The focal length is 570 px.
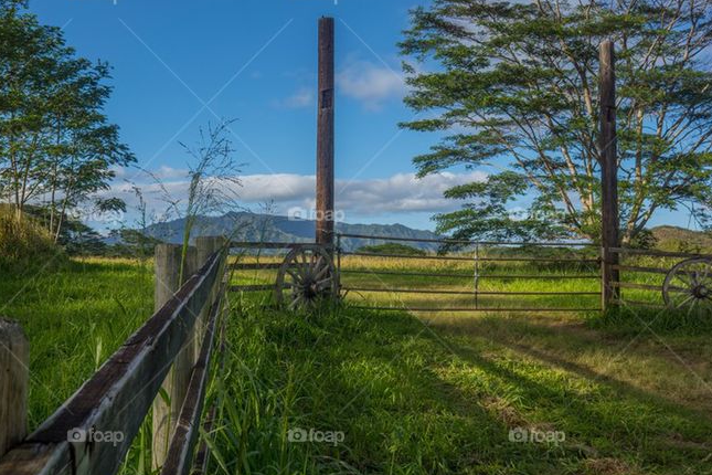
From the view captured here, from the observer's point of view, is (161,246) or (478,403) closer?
(161,246)

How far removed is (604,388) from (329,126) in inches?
203

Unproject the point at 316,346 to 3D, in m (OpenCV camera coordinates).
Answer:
(-0.43, 1.15, 5.98)

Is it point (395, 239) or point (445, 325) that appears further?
point (395, 239)

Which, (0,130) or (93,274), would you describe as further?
(0,130)

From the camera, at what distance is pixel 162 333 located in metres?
1.08

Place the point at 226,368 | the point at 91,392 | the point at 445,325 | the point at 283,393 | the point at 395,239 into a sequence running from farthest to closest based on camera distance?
1. the point at 395,239
2. the point at 445,325
3. the point at 283,393
4. the point at 226,368
5. the point at 91,392

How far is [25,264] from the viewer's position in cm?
934

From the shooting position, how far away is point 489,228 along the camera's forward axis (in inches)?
668

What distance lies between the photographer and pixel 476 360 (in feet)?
21.1

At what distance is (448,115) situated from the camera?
1775cm

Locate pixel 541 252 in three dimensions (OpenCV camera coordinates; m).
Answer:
(5.45, 0.45, 17.61)

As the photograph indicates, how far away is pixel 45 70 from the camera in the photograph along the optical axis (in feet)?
57.6

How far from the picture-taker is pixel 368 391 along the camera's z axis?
15.3 feet

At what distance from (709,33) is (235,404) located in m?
19.4

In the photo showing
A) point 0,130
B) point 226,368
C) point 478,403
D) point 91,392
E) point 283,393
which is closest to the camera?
point 91,392

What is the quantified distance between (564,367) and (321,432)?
4042mm

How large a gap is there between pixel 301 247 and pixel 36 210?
14112mm

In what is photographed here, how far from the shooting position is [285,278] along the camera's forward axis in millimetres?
8370

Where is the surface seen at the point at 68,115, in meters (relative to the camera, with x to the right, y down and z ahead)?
(-9.57, -4.07, 18.02)

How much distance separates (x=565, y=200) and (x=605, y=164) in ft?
24.5

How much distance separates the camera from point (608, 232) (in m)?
10.1

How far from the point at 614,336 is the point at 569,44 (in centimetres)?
1045
